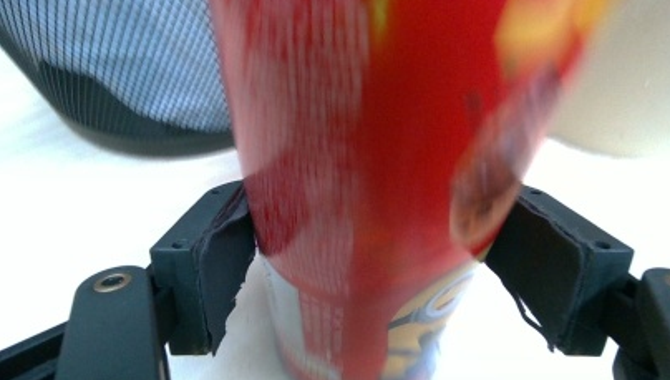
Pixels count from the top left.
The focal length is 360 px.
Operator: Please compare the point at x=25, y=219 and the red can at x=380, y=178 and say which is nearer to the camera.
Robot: The red can at x=380, y=178
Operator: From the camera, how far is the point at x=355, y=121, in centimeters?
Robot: Roughly 6.1 centimeters
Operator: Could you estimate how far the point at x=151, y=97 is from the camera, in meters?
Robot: Roughly 0.190 meters
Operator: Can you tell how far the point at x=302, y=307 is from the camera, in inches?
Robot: Roughly 3.3 inches
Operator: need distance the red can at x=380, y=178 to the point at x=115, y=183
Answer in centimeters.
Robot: Roughly 19.4 centimeters
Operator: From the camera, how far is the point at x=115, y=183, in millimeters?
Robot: Roughly 207 millimeters
